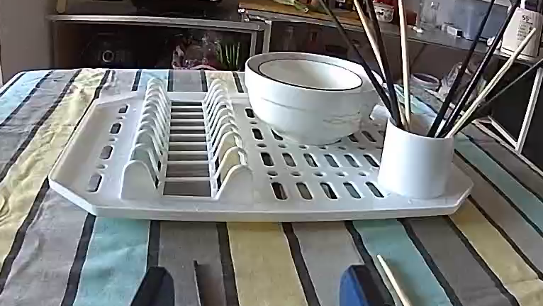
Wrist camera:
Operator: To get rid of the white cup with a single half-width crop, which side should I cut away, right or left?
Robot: right
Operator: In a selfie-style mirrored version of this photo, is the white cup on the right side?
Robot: no
